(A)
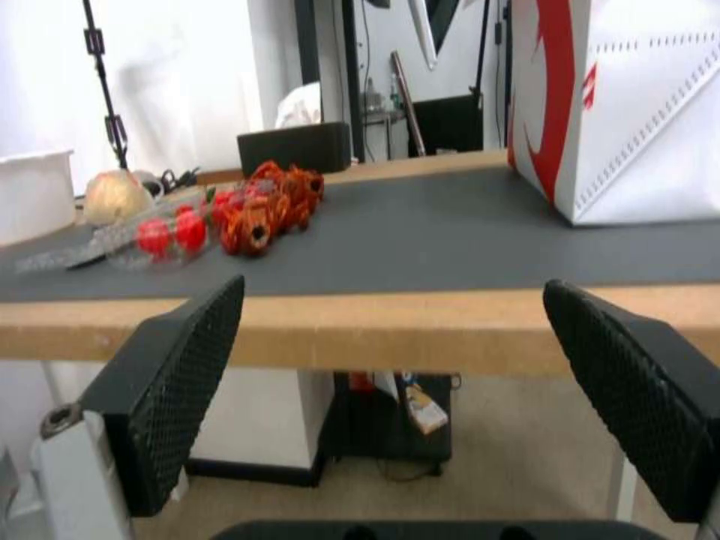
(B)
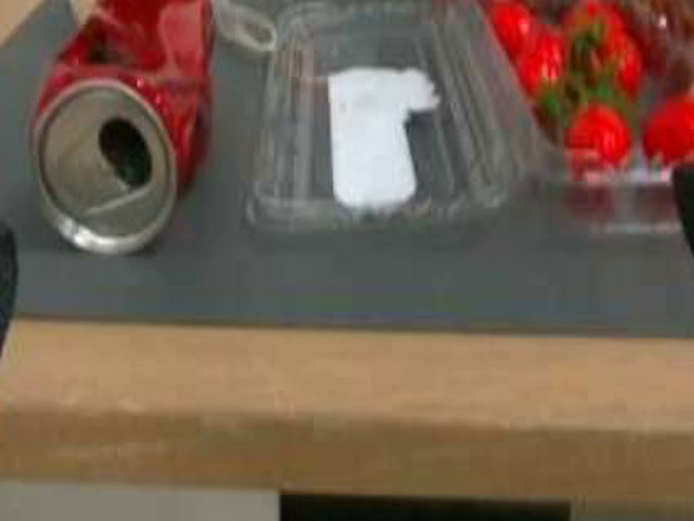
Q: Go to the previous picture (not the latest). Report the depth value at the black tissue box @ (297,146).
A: About 77.6cm.
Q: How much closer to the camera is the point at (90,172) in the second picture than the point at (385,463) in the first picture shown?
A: 93.8cm.
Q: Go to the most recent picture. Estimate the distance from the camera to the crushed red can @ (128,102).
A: About 27.1cm.
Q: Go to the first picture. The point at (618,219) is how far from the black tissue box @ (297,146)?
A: About 63.0cm.
